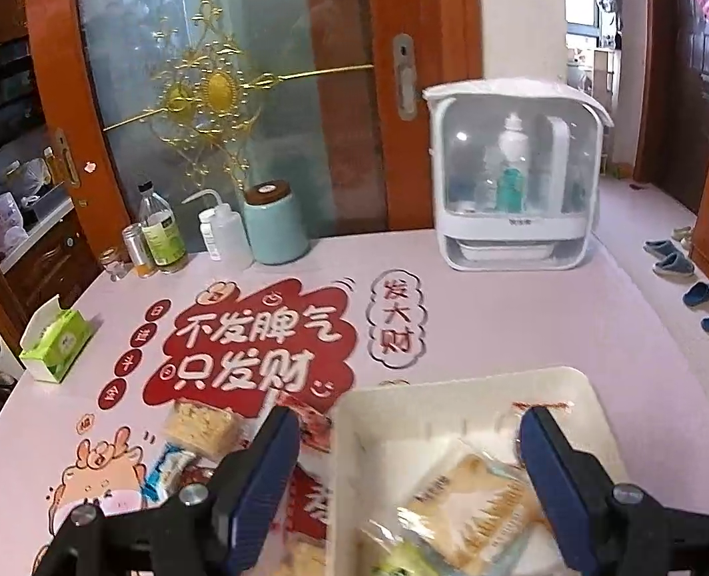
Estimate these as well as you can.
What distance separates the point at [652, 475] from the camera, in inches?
12.0 in
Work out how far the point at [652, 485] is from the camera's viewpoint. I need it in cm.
29.7 cm
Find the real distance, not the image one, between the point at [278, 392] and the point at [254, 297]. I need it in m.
0.225 m
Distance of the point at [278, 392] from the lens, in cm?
50.1 cm
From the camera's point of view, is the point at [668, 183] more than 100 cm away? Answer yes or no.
yes
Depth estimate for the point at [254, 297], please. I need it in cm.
67.9 cm
